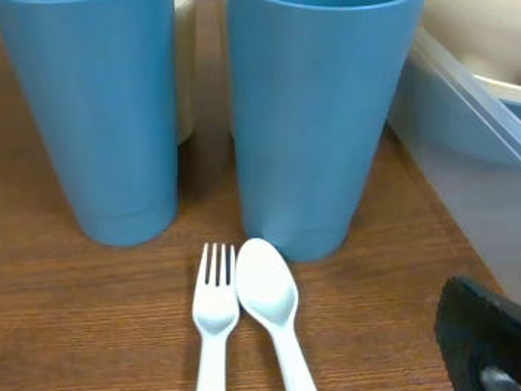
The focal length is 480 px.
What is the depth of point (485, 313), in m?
0.080
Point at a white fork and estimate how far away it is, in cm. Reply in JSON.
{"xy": [215, 294], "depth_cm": 26.7}
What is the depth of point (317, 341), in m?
0.250
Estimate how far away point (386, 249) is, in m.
0.295
